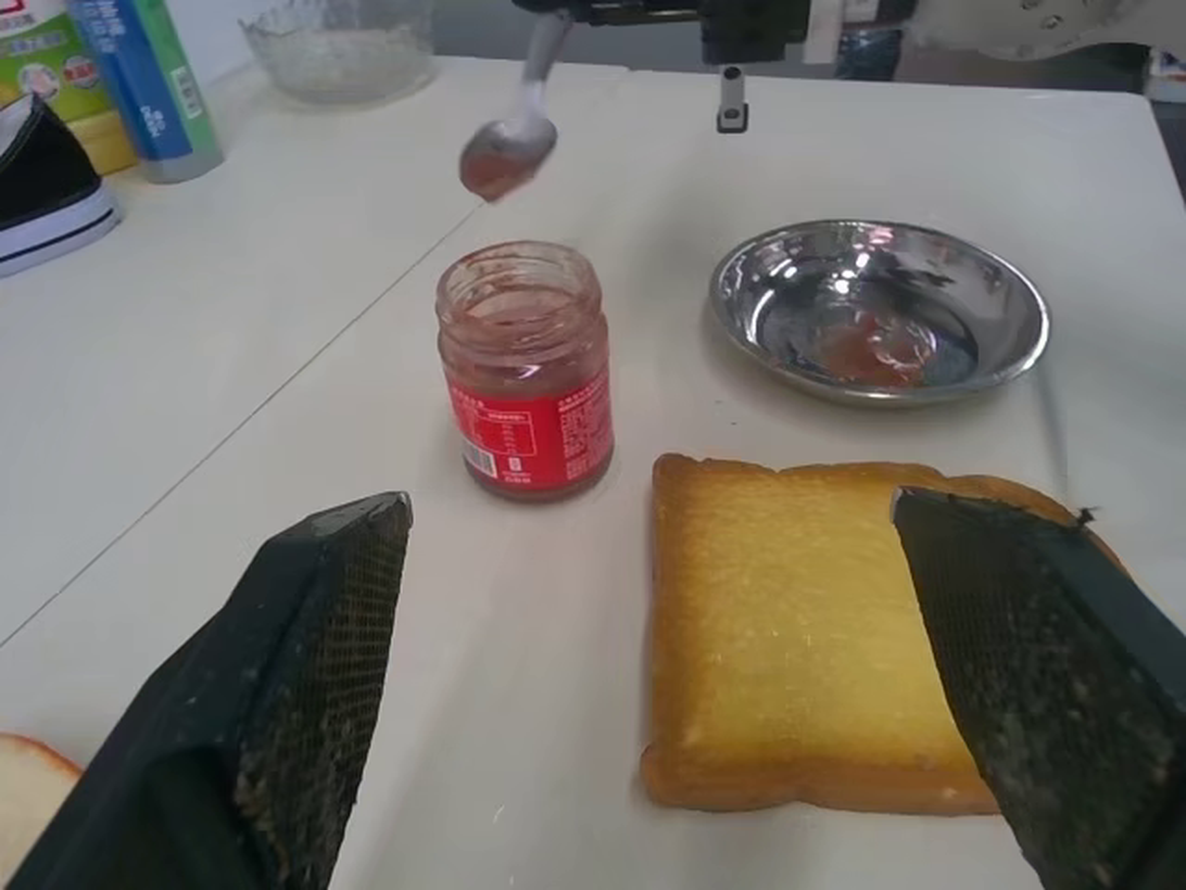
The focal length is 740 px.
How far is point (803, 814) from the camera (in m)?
0.187
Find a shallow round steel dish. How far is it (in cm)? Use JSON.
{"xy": [871, 314], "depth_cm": 33.3}
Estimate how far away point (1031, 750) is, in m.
0.070
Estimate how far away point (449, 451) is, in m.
0.292
